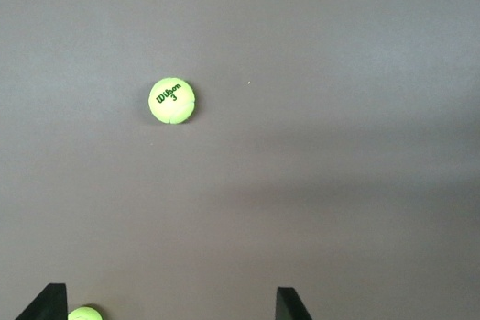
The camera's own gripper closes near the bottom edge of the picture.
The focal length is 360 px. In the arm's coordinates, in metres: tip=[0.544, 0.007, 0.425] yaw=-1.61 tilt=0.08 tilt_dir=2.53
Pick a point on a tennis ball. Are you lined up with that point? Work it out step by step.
Tennis ball: pixel (171, 99)
Spot straight below the gripper: (199, 170)
Offset right in the image ≈ -0.035 m
Offset up in the image ≈ 0.113 m
Image right, in the arm's axes = (cos(yaw), sin(yaw)) = (cos(-1.61), sin(-1.61)) = (-0.039, -0.999)
Image up, in the arm's axes = (-sin(yaw), cos(yaw)) = (0.999, -0.039)
Move = offset right × image right + offset up × image up = -0.035 × (-0.039, -0.999) + 0.113 × (0.999, -0.039) = (0.114, 0.031) m
Goal = tip + move = (0.544, 0.007) + (0.114, 0.031) = (0.658, 0.038) m
Distance to move = √(0.114² + 0.031²) = 0.118 m
Lined up (within 0.02 m)? 0.118 ≥ 0.02, so no
